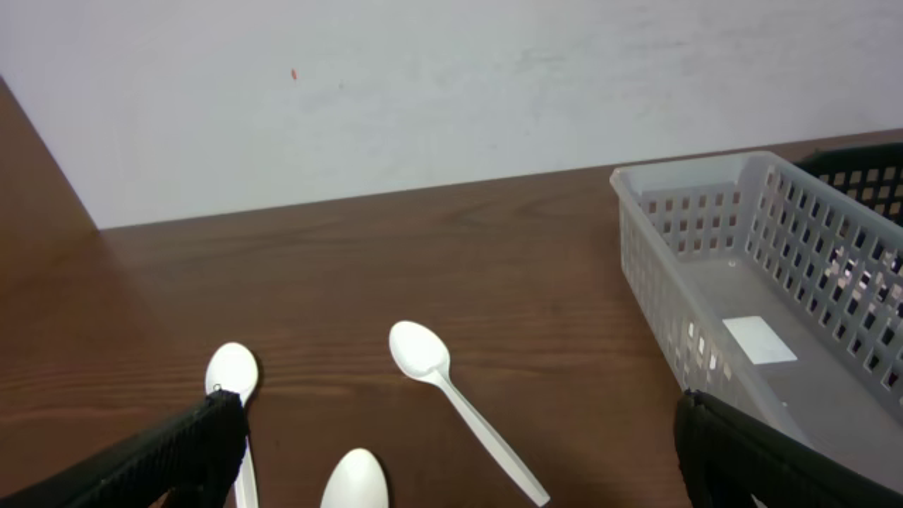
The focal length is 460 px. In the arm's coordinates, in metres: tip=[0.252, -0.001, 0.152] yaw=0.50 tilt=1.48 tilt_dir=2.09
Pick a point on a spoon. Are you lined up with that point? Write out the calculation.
Spoon: pixel (421, 354)
Spot straight below the gripper: below the picture
Error right in the picture ~ -0.044 m
Error up in the picture ~ 0.181 m
Picture right, in the arm's axes = (cos(yaw), sin(yaw)) = (cos(0.50), sin(0.50)) = (0.878, 0.479)
Picture up, in the arm's axes = (-sin(yaw), cos(yaw)) = (-0.479, 0.878)
Move = error right * picture right + error up * picture up = -0.044 * (0.878, 0.479) + 0.181 * (-0.479, 0.878) = (-0.125, 0.138) m
New position = tip + move = (0.252, -0.001) + (-0.125, 0.138) = (0.127, 0.137) m
Distance to move = sqrt((-0.125)**2 + 0.138**2) = 0.186 m
Lined up (within 0.02 m)? 0.186 >= 0.02, so no
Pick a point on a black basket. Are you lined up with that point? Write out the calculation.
Black basket: pixel (861, 170)
Spot straight below the gripper: below the picture
Error right in the picture ~ 0.302 m
Error up in the picture ~ 0.268 m
Picture right, in the arm's axes = (cos(yaw), sin(yaw)) = (cos(0.50), sin(0.50)) = (0.878, 0.479)
Picture up, in the arm's axes = (-sin(yaw), cos(yaw)) = (-0.479, 0.878)
Move = error right * picture right + error up * picture up = 0.302 * (0.878, 0.479) + 0.268 * (-0.479, 0.878) = (0.137, 0.380) m
New position = tip + move = (0.252, -0.001) + (0.137, 0.380) = (0.389, 0.379) m
Distance to move = sqrt(0.137**2 + 0.380**2) = 0.404 m
Lined up (within 0.02 m)? 0.404 >= 0.02, so no
